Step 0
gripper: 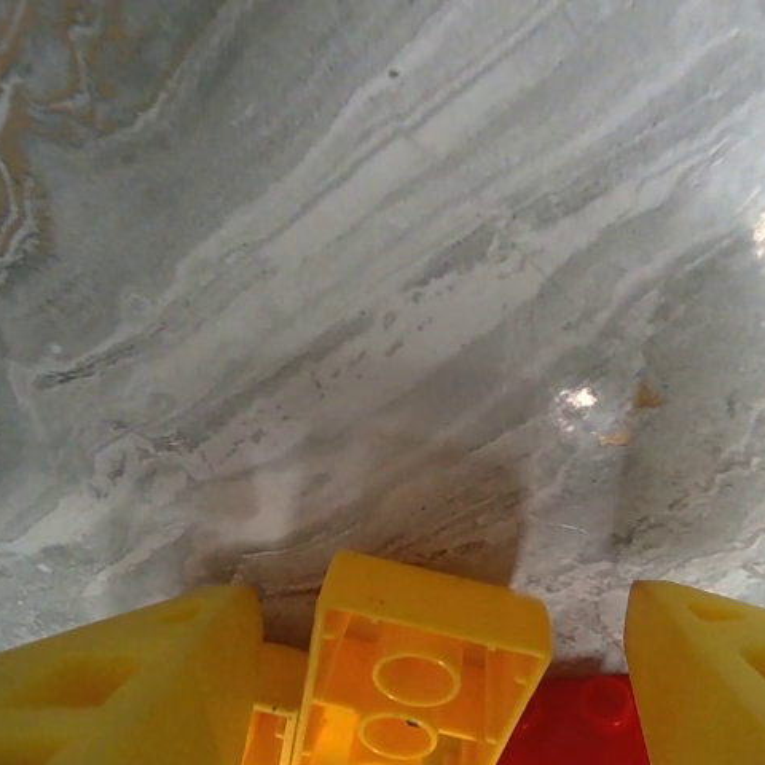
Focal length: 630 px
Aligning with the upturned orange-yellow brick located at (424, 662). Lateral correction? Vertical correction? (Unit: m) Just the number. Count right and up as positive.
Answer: [-0.002, -0.004]
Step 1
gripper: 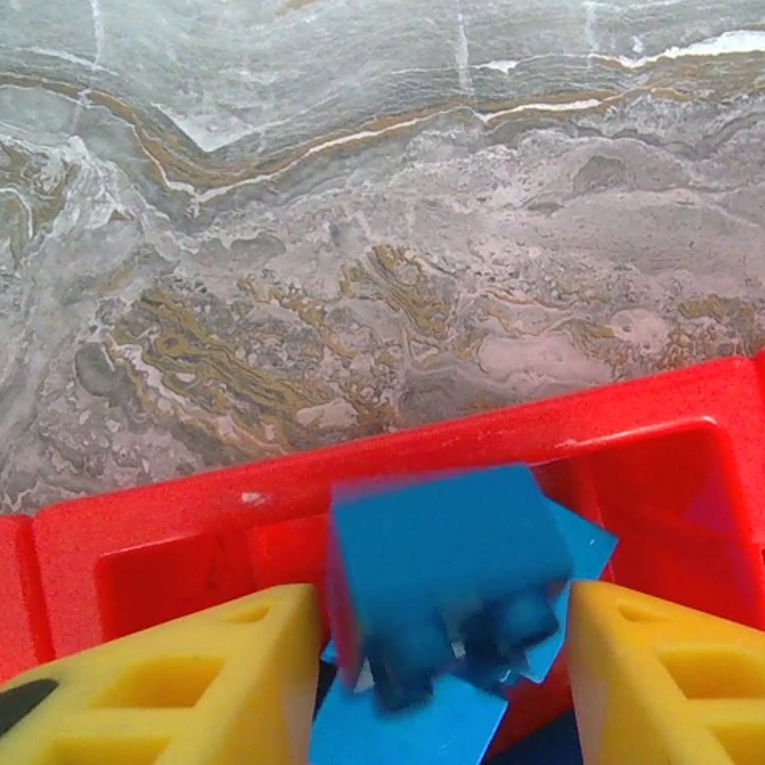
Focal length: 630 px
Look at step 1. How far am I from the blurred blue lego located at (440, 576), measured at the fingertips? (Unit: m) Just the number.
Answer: 0.020
